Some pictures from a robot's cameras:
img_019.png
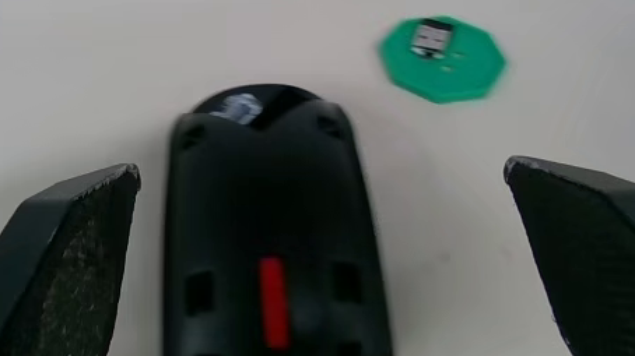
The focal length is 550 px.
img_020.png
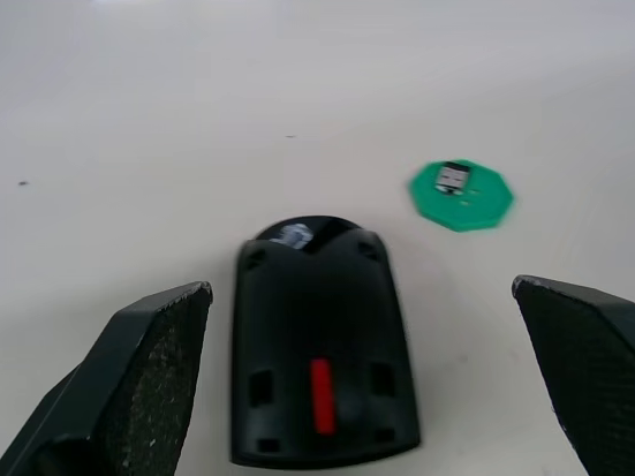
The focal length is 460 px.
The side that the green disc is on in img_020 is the right.
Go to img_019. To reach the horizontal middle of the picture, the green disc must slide left.
